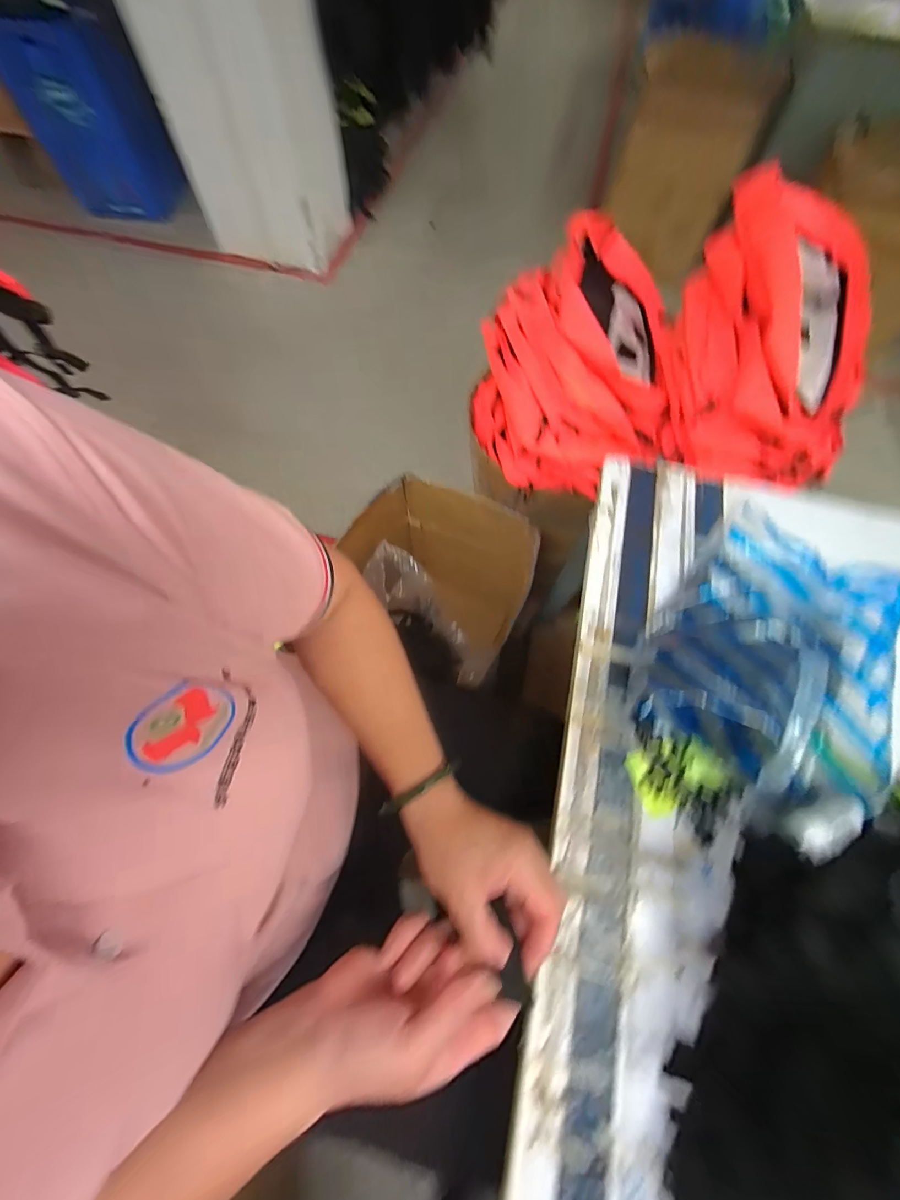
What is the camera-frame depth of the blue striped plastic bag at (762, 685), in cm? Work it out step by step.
Opposite edges: (758, 513), (758, 832)
Physical size across the view ≈ 32.6 cm
Apparent size = 832 − 513 = 319 px
Focal length ≈ 410 px
Distance = focal length × physical size ÷ apparent size = 410 × 32.6 ÷ 319 = 41.9 cm
